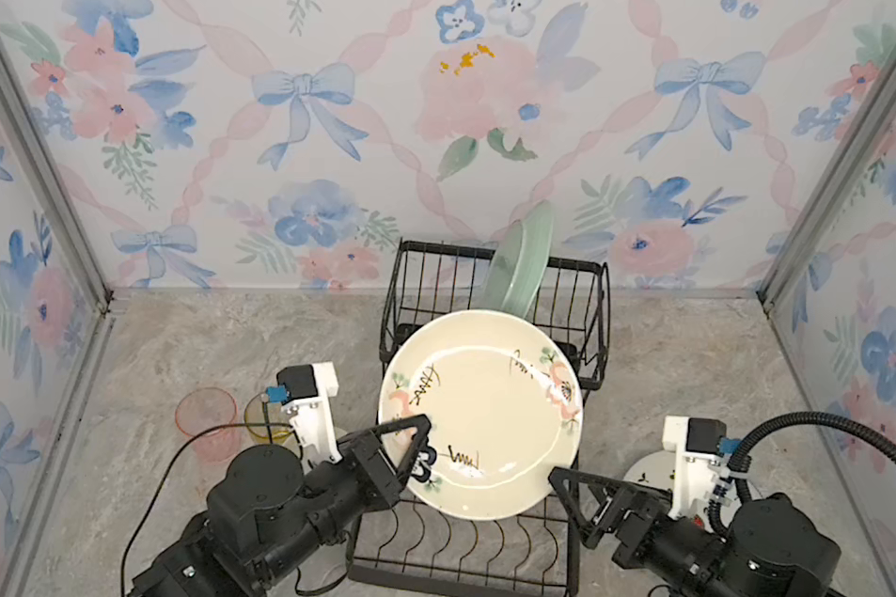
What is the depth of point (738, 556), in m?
0.510
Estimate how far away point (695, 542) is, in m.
0.588
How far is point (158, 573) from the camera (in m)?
0.529
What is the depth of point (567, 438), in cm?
67.9
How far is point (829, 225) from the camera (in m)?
1.116
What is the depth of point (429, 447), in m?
0.667
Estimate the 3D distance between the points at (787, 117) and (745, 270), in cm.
30.0
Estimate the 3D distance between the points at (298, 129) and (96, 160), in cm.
31.2
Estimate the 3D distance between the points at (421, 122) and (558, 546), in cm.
62.5
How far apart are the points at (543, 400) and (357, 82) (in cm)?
55.6
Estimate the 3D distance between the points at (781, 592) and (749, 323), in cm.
79.4
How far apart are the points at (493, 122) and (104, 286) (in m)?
0.723
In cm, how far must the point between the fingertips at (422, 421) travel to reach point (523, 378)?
10.7
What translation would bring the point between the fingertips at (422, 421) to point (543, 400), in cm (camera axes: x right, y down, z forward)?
11.9, -2.0, 1.1
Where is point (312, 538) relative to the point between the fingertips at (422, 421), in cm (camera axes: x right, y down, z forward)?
-9.4, 8.7, -10.1
